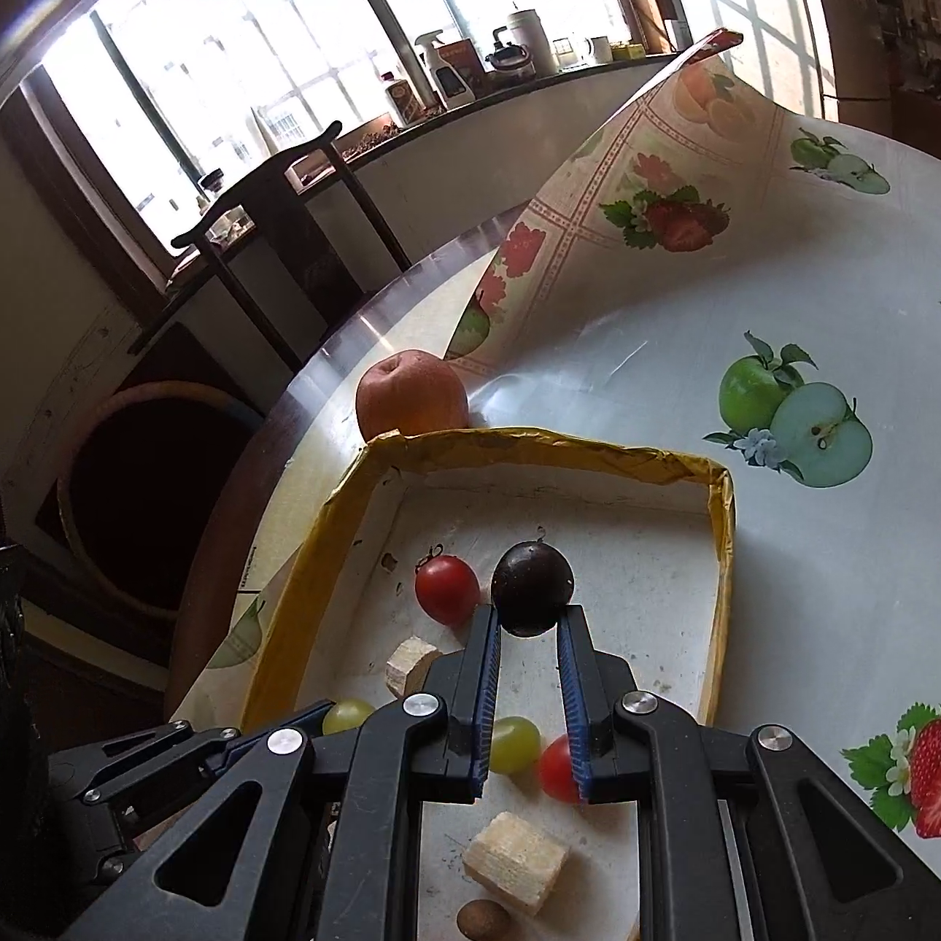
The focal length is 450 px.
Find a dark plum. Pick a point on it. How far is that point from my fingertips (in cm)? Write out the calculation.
Where the fingertips would meet: pixel (528, 626), depth ≈ 12.9 cm
Dark plum: pixel (532, 586), depth ≈ 11.9 cm
Ahead = object depth − fingertip depth = 11.9 − 12.9 = -1.0 cm
Right of the fingertips ≈ 0.1 cm
Down from the fingertips ≈ -1.4 cm
Distance = √(ahead² + right² + down²) = √((-1.0)² + 0.1² + (-1.4)²) = 1.7 cm
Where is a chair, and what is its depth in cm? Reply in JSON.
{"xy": [279, 212], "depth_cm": 74.0}
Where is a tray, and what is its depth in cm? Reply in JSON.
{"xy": [556, 443], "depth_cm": 20.3}
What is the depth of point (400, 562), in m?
0.239
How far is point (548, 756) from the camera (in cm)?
14.8
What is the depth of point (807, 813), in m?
0.051
